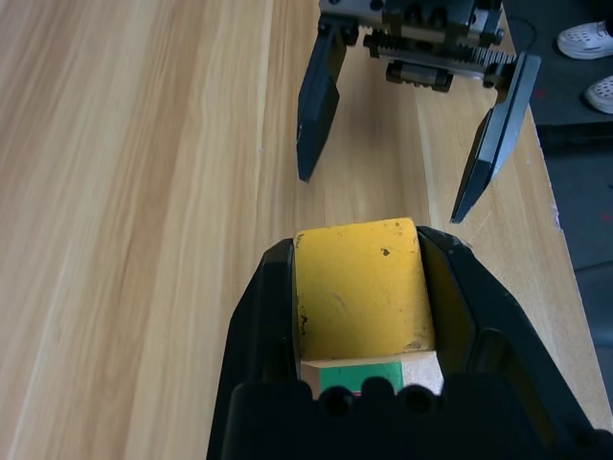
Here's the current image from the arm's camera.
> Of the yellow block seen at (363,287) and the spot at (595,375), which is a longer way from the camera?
The spot at (595,375) is further away.
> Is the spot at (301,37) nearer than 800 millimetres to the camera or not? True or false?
true
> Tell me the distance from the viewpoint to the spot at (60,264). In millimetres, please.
The camera is 321 millimetres from the spot at (60,264).
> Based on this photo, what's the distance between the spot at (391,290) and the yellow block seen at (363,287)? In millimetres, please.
8 millimetres or so.
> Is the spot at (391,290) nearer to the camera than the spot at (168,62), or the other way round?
The spot at (391,290) is closer.
